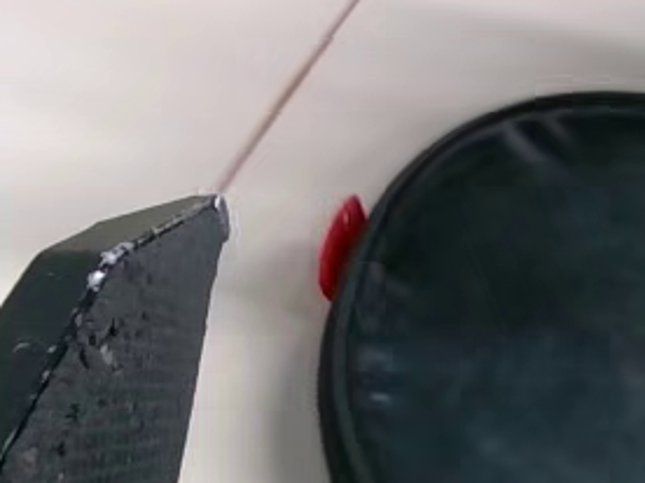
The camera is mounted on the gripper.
Prompt: Along the viewing direction, how far away is point <508, 465>?
Response: 18.5 centimeters.

Prompt: Estimate how far from the lens point <66, 276> is.
Response: 7.7 centimeters.

Prompt: Is the gap between the camera and point <583, 260> smaller than 38 centimeters? Return a boolean.
Response: True

